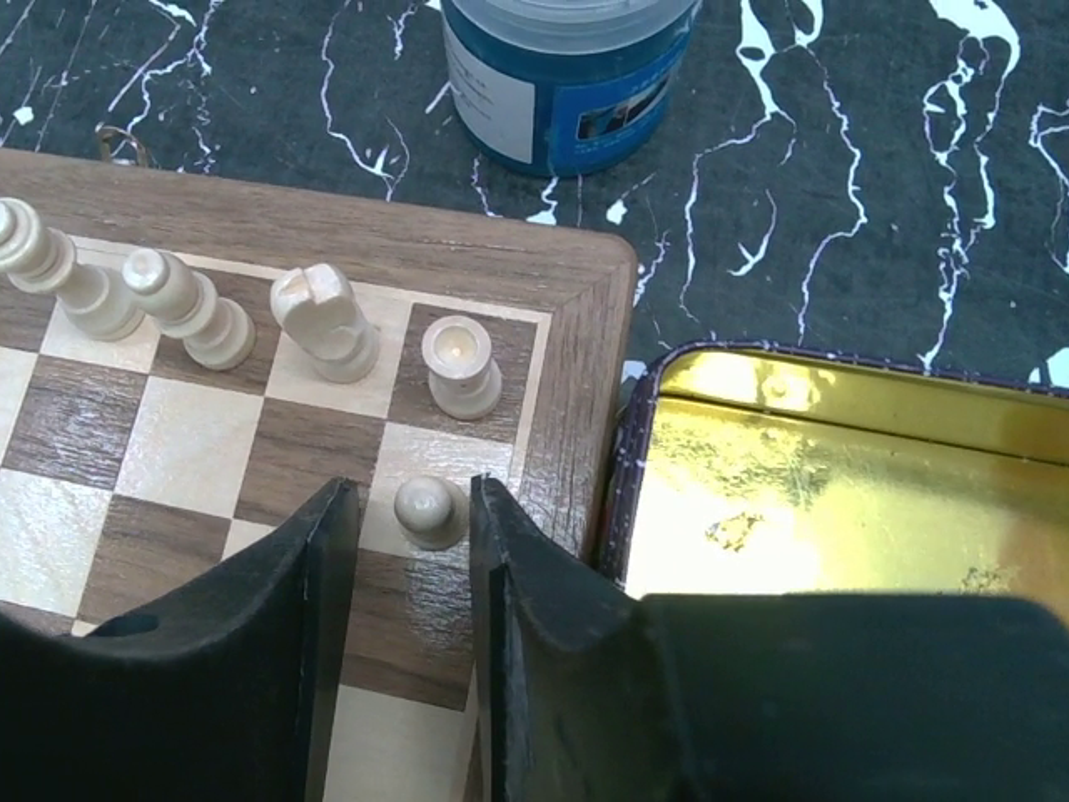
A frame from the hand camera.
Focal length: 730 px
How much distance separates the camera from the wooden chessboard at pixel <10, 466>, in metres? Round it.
0.18

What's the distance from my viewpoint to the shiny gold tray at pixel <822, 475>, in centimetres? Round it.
18

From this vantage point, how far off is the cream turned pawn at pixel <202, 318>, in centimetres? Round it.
15

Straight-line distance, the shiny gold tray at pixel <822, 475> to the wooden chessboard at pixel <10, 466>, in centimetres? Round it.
20

